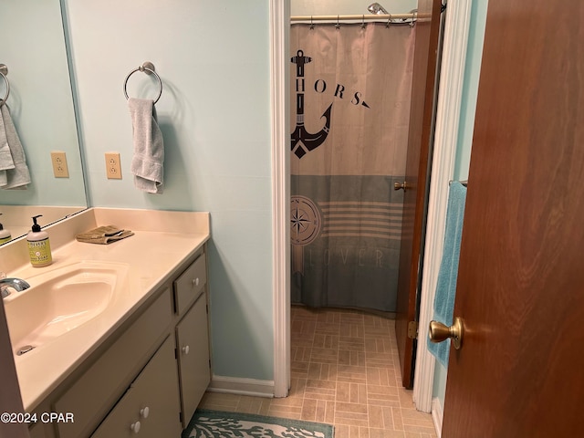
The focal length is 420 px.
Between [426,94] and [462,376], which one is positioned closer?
[462,376]

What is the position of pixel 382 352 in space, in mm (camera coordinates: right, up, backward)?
(529, -778, -2467)

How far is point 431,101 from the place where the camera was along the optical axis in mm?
1763

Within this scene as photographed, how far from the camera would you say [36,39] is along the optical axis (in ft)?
5.29

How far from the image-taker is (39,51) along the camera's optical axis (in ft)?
5.35

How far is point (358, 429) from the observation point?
1.88 meters

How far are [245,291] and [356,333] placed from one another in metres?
1.01

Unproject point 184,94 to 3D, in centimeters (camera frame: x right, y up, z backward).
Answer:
(-45, 52, -176)

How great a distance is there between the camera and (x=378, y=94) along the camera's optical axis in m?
2.51

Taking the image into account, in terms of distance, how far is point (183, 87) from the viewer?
1754mm

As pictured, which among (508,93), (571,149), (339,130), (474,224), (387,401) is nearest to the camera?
(571,149)

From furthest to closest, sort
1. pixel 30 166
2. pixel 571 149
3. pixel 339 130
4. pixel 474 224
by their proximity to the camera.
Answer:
pixel 339 130, pixel 30 166, pixel 474 224, pixel 571 149

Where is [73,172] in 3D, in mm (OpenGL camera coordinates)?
(-950, 204, -1841)

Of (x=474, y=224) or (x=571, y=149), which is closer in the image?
(x=571, y=149)

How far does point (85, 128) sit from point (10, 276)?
725 mm

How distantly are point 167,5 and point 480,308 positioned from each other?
1593 mm

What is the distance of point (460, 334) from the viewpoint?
0.90 metres

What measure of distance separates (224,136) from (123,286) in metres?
0.76

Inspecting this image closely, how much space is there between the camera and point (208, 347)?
6.54 ft

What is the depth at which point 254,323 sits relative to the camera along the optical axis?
6.57ft

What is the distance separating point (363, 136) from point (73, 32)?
1.60 m

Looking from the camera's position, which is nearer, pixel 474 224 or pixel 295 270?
pixel 474 224

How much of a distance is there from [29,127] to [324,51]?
1618 millimetres
